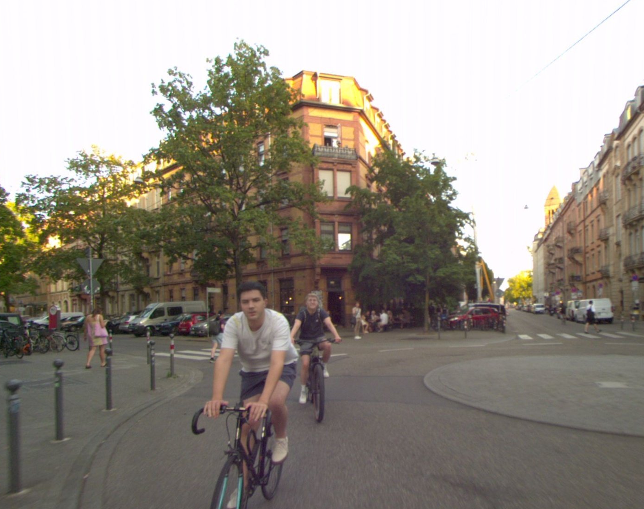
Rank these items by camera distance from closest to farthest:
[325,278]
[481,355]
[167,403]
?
[167,403] → [481,355] → [325,278]

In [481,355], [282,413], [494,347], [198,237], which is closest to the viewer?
[282,413]

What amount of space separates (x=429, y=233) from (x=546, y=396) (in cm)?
1710

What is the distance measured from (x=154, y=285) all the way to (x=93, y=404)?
4184cm

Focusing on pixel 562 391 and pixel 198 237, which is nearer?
pixel 562 391

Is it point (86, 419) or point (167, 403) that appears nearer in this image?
point (86, 419)

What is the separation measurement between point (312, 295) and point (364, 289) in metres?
3.81

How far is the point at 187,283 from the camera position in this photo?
4288cm

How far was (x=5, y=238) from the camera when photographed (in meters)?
31.7

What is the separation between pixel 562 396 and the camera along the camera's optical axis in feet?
19.5

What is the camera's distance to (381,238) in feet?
91.6

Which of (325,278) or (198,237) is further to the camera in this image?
(325,278)

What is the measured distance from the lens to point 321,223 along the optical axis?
96.6ft

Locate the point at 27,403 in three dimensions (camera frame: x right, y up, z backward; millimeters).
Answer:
(-5048, -2689, -8170)

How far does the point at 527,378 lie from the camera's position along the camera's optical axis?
7.60 m

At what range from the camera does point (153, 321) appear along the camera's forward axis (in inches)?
1246

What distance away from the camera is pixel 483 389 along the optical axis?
6.99m

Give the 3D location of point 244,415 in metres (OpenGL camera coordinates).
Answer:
(-0.53, -1.16, -3.04)

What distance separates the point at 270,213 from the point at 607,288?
33.2 meters

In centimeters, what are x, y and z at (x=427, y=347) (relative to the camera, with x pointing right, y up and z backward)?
(439, -380, -1648)

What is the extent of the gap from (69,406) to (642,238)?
114 feet

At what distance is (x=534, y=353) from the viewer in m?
12.7

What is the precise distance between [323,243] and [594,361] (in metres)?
16.9
